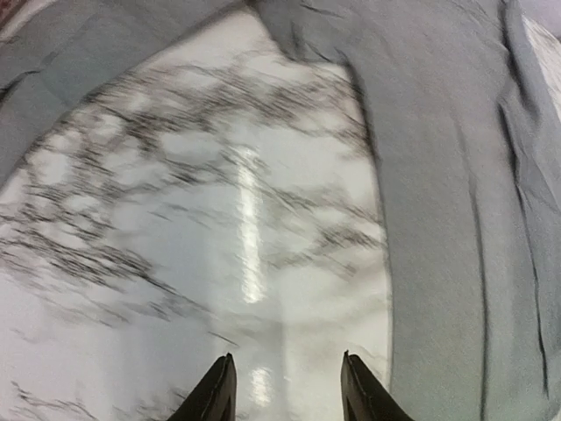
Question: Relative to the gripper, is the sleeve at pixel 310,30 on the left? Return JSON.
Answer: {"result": false}

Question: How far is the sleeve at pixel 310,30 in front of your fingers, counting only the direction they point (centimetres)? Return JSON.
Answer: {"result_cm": 18.1}

